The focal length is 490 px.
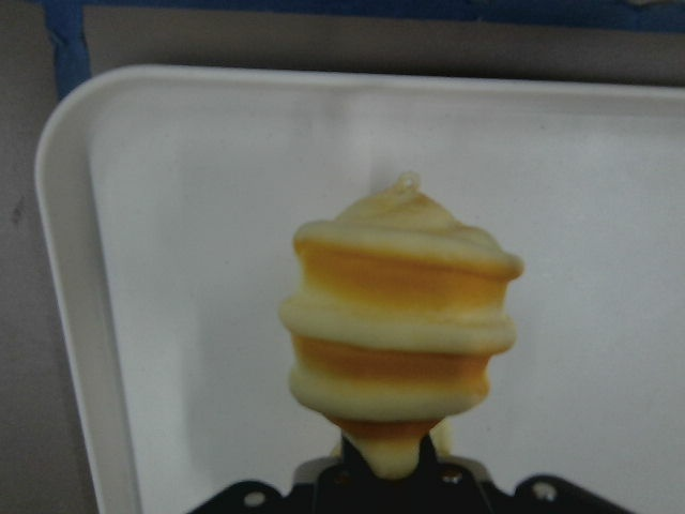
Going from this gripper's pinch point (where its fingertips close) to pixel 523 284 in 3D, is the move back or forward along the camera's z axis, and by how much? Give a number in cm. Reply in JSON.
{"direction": "forward", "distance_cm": 1.9}

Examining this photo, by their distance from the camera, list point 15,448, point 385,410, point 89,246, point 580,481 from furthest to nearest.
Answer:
point 580,481
point 15,448
point 89,246
point 385,410

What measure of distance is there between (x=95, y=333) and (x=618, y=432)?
21.0 centimetres

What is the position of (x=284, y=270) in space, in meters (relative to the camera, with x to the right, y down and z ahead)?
(-0.022, 0.006, 0.167)

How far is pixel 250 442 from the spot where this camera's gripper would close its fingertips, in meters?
0.060

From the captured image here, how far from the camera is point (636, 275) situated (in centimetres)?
18.2

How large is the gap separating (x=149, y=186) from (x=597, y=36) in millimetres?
144

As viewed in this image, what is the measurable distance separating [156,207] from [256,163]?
3.4cm

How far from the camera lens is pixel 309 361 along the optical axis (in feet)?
0.368

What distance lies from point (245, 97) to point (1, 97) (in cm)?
6.9

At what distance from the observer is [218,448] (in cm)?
19.1

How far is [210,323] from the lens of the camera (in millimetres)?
171

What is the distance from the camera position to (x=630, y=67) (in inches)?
6.10

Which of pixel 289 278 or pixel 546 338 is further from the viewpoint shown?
pixel 546 338

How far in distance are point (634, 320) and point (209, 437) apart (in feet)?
0.554

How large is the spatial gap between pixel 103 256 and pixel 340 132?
0.085m

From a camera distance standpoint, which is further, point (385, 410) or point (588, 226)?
point (588, 226)

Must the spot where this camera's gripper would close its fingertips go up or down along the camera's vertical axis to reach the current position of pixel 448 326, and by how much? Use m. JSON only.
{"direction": "up", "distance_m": 0.044}

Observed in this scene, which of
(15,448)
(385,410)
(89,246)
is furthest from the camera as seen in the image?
(15,448)

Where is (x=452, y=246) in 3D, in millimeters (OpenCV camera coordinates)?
(23, -2, 111)

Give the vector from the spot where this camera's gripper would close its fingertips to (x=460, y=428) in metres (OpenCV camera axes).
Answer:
(0.035, 0.011, 0.041)

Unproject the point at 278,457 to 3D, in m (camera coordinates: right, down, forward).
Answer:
(-0.028, 0.081, 0.196)

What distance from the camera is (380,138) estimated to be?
0.154 meters

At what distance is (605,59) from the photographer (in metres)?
0.153

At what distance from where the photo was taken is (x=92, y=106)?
5.37 inches

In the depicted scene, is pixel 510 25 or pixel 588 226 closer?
pixel 510 25

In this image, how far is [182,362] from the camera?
17.6 cm
